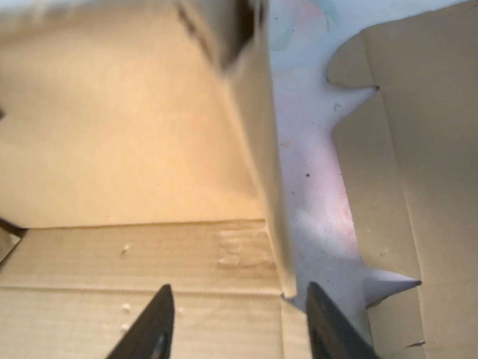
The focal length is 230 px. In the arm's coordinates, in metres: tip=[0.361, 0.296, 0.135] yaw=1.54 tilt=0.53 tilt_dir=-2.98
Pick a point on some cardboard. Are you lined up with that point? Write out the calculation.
Cardboard: at (446, 147)
Where the gripper would land: (245, 238)
Gap right in the picture ≈ 0.168 m
Gap up in the picture ≈ 0.067 m
Picture right, in the arm's axes = (cos(yaw), sin(yaw)) = (cos(1.54), sin(1.54)) = (0.031, 1.000)
Picture up, in the arm's axes = (-sin(yaw), cos(yaw)) = (-1.000, 0.031)
Move = gap right * picture right + gap up * picture up = 0.168 * (0.031, 1.000) + 0.067 * (-1.000, 0.031) = (-0.062, 0.170) m
Target = tip + move = (0.361, 0.296) + (-0.062, 0.170) = (0.299, 0.466) m
Distance to move = sqrt((-0.062)^2 + 0.170^2) = 0.181 m
Lined up (within 0.02 m)? 0.181 >= 0.02, so no
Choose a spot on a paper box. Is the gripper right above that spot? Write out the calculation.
Paper box: at (125, 159)
Where the gripper would land: (245, 238)
Gap right in the picture ≈ -0.069 m
Gap up in the picture ≈ 0.054 m
Picture right, in the arm's axes = (cos(yaw), sin(yaw)) = (cos(1.54), sin(1.54)) = (0.031, 1.000)
Picture up, in the arm's axes = (-sin(yaw), cos(yaw)) = (-1.000, 0.031)
Move = gap right * picture right + gap up * picture up = -0.069 * (0.031, 1.000) + 0.054 * (-1.000, 0.031) = (-0.056, -0.067) m
Target = tip + move = (0.361, 0.296) + (-0.056, -0.067) = (0.305, 0.229) m
Distance to move = sqrt((-0.056)^2 + (-0.067)^2) = 0.087 m
Lined up (within 0.02 m)? 0.087 >= 0.02, so no
